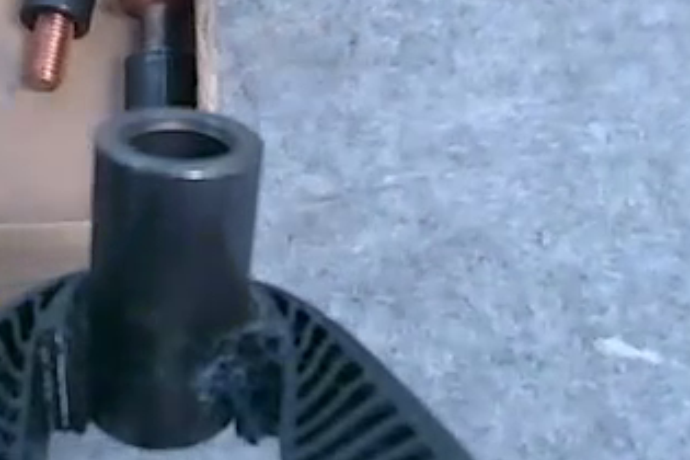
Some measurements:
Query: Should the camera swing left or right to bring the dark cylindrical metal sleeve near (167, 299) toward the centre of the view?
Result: Left
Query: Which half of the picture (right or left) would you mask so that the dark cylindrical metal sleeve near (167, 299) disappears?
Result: Left
